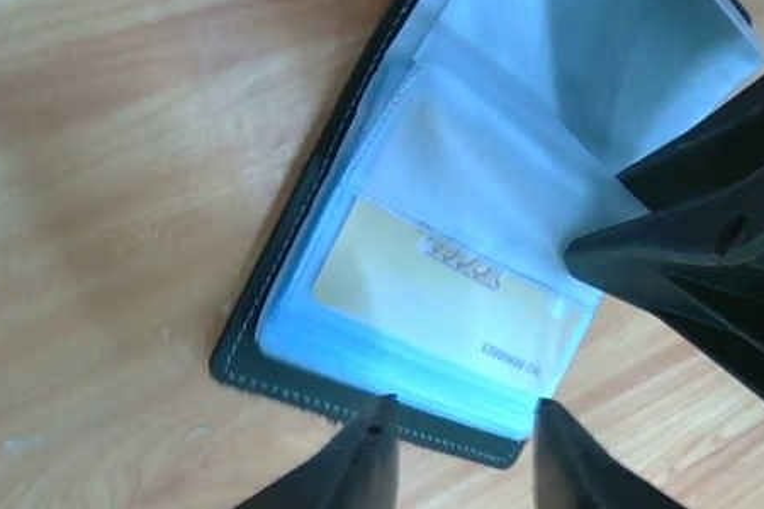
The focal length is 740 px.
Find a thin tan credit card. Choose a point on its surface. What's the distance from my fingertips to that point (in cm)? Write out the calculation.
Where the fingertips would meet: at (463, 412), depth ≈ 14.9 cm
Thin tan credit card: at (404, 277), depth ≈ 18.2 cm
Forward = object depth - fingertip depth = 18.2 - 14.9 = 3.3 cm
Right of the fingertips ≈ -1.5 cm
Down from the fingertips ≈ -3.0 cm
Straight-line distance = √(forward² + right² + down²) = √(3.3² + (-1.5)² + (-3.0)²) = 4.7 cm
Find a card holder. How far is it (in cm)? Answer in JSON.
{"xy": [564, 43], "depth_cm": 18.2}
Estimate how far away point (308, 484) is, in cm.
9.6
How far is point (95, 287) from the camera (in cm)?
15.6
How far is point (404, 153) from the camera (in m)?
0.171
